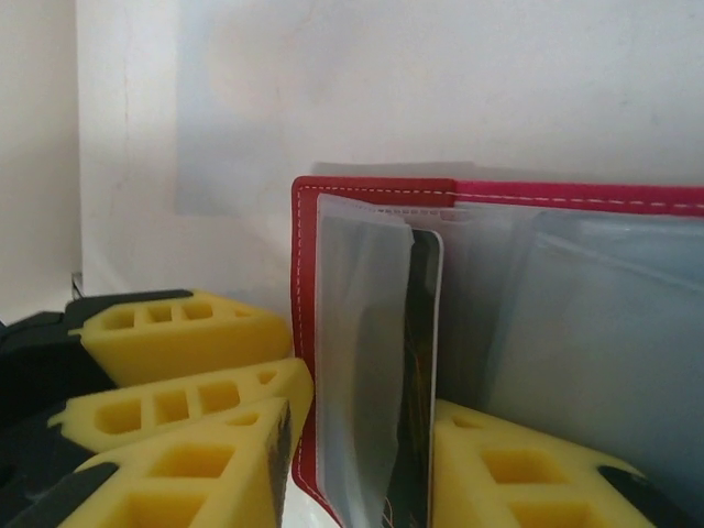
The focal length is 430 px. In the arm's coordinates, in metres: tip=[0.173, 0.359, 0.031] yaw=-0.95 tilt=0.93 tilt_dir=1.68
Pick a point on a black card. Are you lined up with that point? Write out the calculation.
Black card: at (422, 363)
Going straight down, the gripper lands at: (375, 411)
Error right in the image ≈ 0.015 m
Error up in the image ≈ 0.015 m
Image right, in the arm's axes = (cos(yaw), sin(yaw)) = (cos(-0.95), sin(-0.95)) = (0.582, -0.813)
Image up, in the arm's axes = (-sin(yaw), cos(yaw)) = (0.813, 0.582)
Move = error right · image right + error up · image up = 0.015 · (0.582, -0.813) + 0.015 · (0.813, 0.582) = (0.021, -0.003) m
Target = tip + move = (0.173, 0.359) + (0.021, -0.003) = (0.194, 0.356) m
Distance to move = √(0.021² + (-0.003)²) = 0.021 m
Lined up (within 0.02 m)? 0.021 ≥ 0.02, so no
